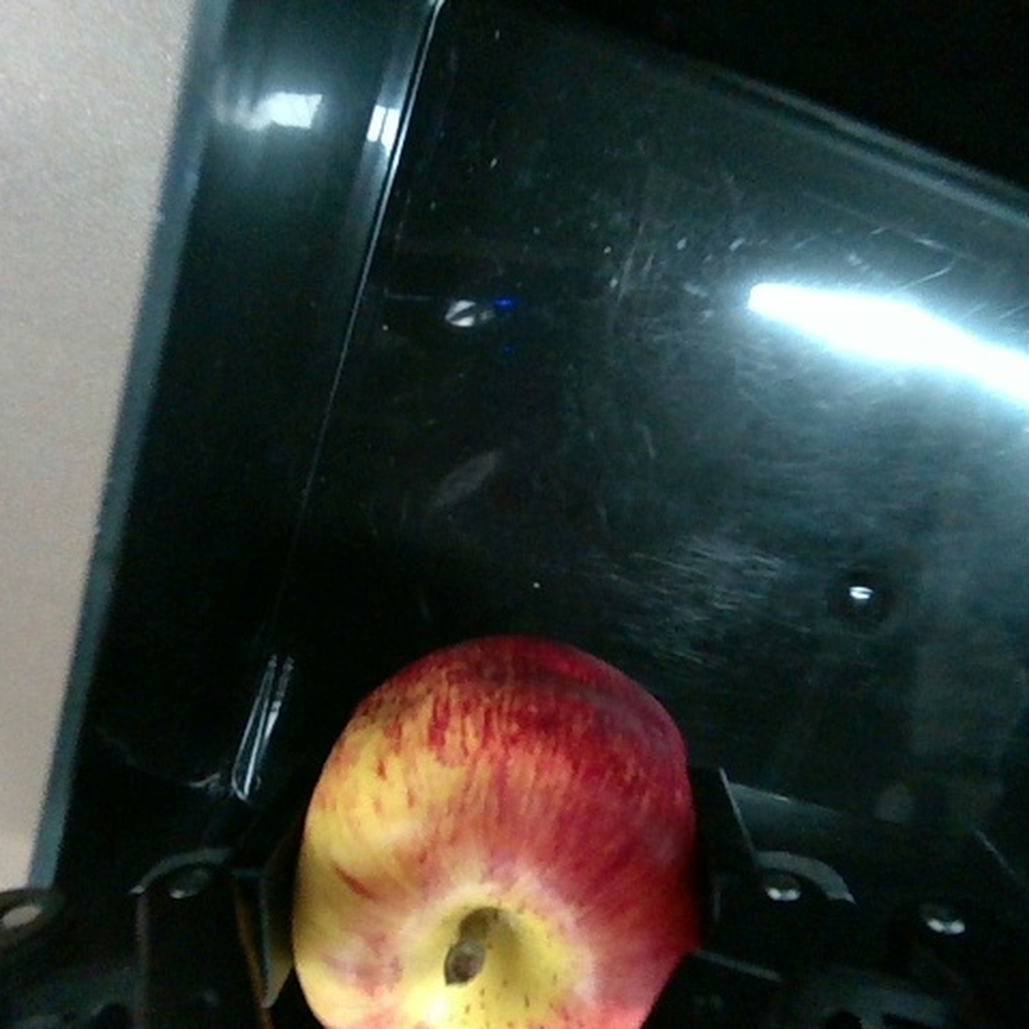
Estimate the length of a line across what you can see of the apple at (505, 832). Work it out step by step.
Physical span ≈ 5.8 cm
Endpoints: (305, 832), (693, 832)
Span in pixels = 693 - 305 = 388 px
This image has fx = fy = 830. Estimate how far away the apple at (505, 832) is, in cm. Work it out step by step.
Depth = focal length * physical span / span in pixels = 830 * 5.8 / 388 = 12.4 cm
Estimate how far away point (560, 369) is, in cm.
20.1
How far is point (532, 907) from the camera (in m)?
0.12
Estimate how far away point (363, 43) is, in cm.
15.9
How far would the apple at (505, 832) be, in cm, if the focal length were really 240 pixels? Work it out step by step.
Depth = focal length * physical span / span in pixels = 240 * 5.8 / 388 = 3.6 cm
